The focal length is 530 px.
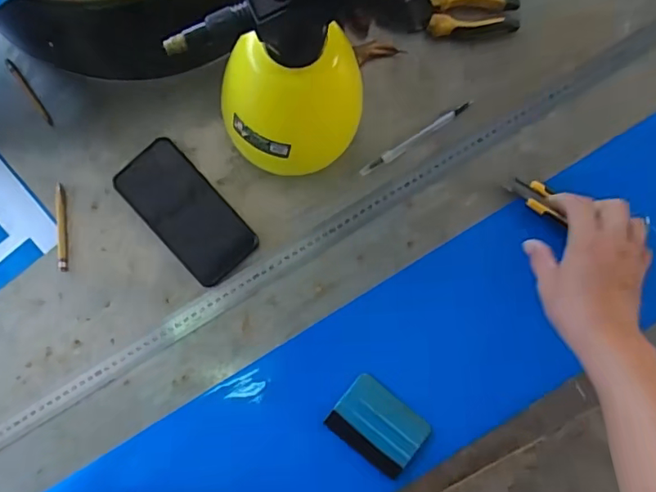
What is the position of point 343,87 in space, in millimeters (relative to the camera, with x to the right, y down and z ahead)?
(14, -141, 473)

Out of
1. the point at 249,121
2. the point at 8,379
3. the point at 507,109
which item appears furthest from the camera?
the point at 507,109

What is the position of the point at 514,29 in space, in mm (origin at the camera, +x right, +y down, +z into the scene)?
(215, -250, 630)

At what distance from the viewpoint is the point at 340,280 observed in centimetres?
59.4

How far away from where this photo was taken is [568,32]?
634 mm

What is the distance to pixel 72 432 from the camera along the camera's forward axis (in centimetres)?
55.0

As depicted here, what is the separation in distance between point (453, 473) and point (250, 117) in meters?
0.438

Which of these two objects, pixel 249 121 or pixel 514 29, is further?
pixel 514 29

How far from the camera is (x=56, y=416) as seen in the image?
1.804ft

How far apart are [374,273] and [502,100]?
9.91 inches

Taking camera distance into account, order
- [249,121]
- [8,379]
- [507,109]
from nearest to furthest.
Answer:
[249,121] → [8,379] → [507,109]

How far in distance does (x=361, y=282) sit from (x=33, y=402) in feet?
1.245

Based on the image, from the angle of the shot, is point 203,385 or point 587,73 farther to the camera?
point 587,73

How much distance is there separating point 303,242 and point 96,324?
9.63 inches

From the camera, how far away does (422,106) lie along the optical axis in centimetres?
61.6

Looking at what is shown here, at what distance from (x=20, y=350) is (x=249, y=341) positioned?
0.247 metres

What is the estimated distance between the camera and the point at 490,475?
1315 millimetres

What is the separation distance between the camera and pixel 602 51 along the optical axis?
2.083ft

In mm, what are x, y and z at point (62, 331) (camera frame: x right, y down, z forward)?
(-290, 93, 559)

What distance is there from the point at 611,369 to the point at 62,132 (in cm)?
59.3

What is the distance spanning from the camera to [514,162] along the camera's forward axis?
612mm

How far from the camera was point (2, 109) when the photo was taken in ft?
1.889
